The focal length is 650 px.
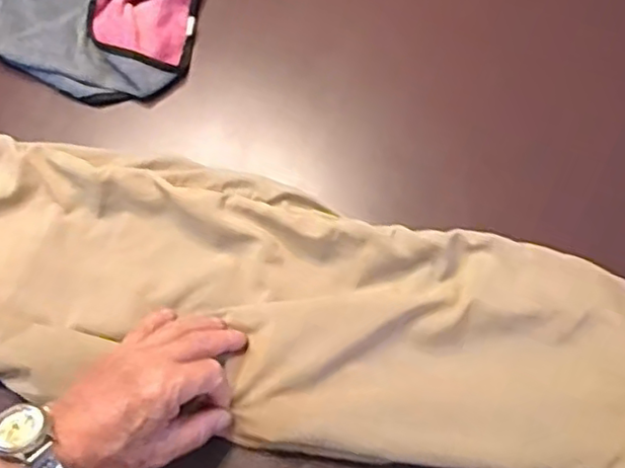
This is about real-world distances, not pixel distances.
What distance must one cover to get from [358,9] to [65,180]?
0.329m

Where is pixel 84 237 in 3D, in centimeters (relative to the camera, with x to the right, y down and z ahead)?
(-20.8, 0.5, 59.3)

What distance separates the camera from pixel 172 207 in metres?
0.583

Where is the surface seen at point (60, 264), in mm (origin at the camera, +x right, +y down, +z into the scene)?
(-229, 30, 586)

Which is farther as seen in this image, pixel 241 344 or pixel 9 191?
pixel 9 191

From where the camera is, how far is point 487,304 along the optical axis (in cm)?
54.0

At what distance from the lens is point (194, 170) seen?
0.609 m

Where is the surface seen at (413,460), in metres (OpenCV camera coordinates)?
(0.080, 0.180, 0.500)

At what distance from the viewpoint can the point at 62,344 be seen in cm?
52.9

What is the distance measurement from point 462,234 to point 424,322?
0.084 m

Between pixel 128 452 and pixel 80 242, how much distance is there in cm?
22.9

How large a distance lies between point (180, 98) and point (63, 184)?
0.475ft

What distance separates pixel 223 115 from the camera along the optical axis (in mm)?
659

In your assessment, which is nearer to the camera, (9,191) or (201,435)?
(201,435)

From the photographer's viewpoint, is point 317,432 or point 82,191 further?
point 82,191

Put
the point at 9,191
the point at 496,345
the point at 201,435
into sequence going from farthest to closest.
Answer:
the point at 9,191 → the point at 496,345 → the point at 201,435

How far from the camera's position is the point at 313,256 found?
1.856ft

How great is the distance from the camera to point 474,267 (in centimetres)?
55.0

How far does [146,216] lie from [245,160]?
11.1 centimetres

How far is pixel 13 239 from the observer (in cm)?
60.3

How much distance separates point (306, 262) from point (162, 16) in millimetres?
282

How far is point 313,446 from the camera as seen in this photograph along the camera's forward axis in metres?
0.497

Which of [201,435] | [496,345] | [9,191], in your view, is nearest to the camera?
[201,435]
